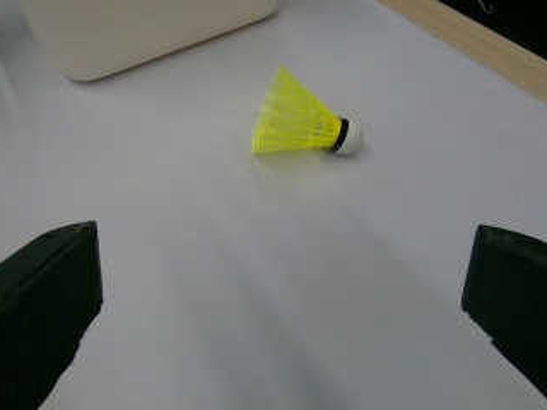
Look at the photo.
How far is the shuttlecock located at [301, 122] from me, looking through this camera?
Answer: 10.6 inches.
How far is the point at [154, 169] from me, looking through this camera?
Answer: 10.8 inches.
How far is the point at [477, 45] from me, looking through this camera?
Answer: 16.9 inches.
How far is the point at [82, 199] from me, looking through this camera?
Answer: 10.1 inches.
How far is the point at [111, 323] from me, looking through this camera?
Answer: 8.3 inches.
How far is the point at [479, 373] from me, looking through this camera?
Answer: 8.3 inches.
